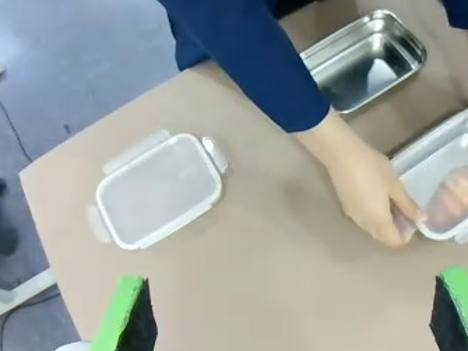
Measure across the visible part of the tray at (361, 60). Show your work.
Physical size ≈ 12.0 cm
Edge pixels: (346, 25), (385, 90)
Apparent size = √((385 - 346)² + (90 - 25)²) = 76 px
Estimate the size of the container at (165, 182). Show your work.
Physical size ≈ 23.0 cm
Edge pixels: (93, 227), (218, 149)
Apparent size = √((218 - 93)² + (227 - 149)²) = 147 px
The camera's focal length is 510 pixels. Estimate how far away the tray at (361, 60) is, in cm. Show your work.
Distance from the camera = focal length × physical size / apparent size = 510 × 12.0 / 76 = 80.5 cm
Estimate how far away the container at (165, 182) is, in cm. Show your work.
Distance from the camera = focal length × physical size / apparent size = 510 × 23.0 / 147 = 79.8 cm
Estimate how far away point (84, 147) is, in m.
0.796
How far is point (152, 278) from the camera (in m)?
0.703
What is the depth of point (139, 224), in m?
0.733
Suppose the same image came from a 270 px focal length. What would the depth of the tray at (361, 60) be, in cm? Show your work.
Distance from the camera = focal length × physical size / apparent size = 270 × 12.0 / 76 = 42.6 cm
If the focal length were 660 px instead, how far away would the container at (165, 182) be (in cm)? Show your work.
Distance from the camera = focal length × physical size / apparent size = 660 × 23.0 / 147 = 103.3 cm
